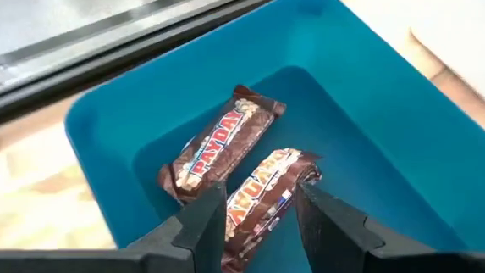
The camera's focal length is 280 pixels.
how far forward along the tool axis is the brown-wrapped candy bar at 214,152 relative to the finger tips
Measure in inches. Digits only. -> 3.1
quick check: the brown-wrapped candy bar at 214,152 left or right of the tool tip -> left
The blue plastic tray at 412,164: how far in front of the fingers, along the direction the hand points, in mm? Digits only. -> 76
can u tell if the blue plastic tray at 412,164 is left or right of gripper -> right
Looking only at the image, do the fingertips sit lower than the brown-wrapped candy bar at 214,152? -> yes
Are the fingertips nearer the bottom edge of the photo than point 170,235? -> no
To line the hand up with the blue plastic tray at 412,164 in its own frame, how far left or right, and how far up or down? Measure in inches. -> 4.4 to the right; 0.9 down
